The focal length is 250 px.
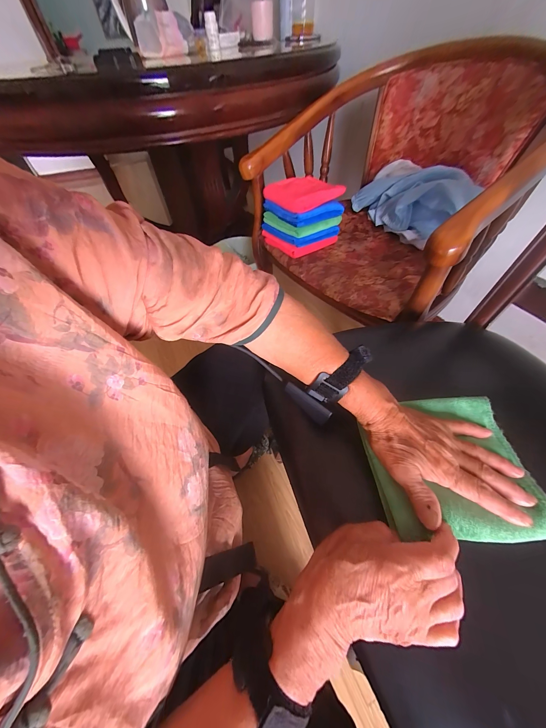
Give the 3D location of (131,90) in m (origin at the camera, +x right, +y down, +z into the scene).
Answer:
(-0.380, -0.738, 0.663)

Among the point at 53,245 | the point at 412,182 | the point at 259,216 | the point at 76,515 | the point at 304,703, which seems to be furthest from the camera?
the point at 259,216

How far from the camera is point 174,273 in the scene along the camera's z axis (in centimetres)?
20.8

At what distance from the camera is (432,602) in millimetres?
195

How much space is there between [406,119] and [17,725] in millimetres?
1152

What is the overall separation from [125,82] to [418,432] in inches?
42.76

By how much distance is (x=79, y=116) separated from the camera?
66.6 centimetres

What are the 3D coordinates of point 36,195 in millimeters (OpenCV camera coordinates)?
(-149, -106, 154)

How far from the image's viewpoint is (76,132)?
26.56 inches

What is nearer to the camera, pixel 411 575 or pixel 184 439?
pixel 411 575

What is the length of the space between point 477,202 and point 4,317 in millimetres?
572

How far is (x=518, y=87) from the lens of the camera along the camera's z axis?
1.754ft

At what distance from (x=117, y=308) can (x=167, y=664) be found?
0.900 feet

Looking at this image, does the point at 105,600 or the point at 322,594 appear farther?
the point at 322,594

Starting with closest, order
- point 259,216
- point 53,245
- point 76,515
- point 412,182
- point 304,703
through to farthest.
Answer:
point 76,515 → point 53,245 → point 304,703 → point 412,182 → point 259,216

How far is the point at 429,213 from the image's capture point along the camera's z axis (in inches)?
26.09

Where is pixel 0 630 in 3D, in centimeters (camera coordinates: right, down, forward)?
(-12.7, 12.4, 11.4)

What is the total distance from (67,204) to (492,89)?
3.029 feet

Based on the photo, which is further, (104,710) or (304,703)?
(304,703)

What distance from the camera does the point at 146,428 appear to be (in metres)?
0.22

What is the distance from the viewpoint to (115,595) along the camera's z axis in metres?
0.16

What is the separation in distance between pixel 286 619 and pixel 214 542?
0.545 ft

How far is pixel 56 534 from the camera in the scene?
0.418ft
